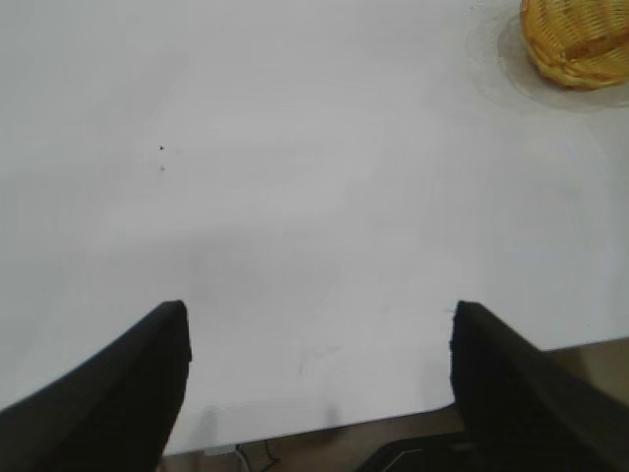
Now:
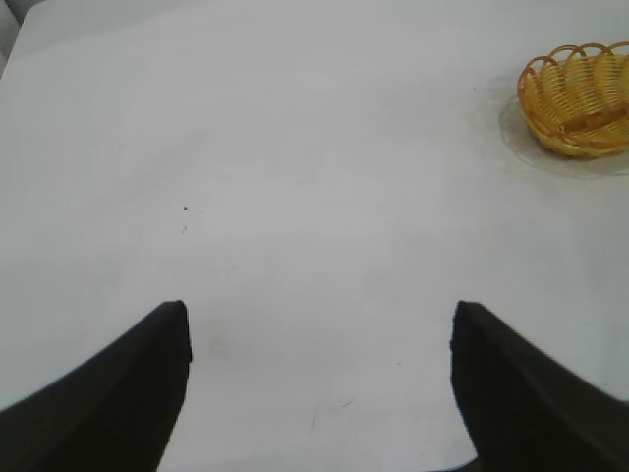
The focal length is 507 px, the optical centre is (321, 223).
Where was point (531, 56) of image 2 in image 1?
out of view
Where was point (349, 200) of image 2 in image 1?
[338, 138]
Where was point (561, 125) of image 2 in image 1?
[563, 51]
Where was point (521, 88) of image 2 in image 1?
[523, 10]
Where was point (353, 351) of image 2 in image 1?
[345, 299]
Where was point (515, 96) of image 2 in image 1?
[515, 18]
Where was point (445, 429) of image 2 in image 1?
[436, 372]
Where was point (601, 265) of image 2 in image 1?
[595, 205]
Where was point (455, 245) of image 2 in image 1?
[448, 186]
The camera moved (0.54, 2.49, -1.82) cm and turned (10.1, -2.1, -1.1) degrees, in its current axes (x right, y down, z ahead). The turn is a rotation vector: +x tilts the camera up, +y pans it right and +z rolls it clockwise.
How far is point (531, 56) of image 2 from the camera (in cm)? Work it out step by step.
In image 1: out of view, so can't triangulate
Estimated depth ≈ 53.7 cm
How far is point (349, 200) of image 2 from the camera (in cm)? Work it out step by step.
In image 1: (338, 138)
Lens distortion: small
With the camera's turn undone = (338, 138) rotated by (-10.1, 2.1, 1.1) degrees = (357, 229)
Disparity in y = 229 - 200 = 29 px
Pixels from centre = 229 - 223 = 6 px
Depth = (focal length × move down - pixels from centre × move ahead) / disparity = (507 × 2.49 - 6 × (-1.82)) / 29 = (1262.43 - (-10.92)) / 29 = 1273.35 / 29 = 43.9 cm
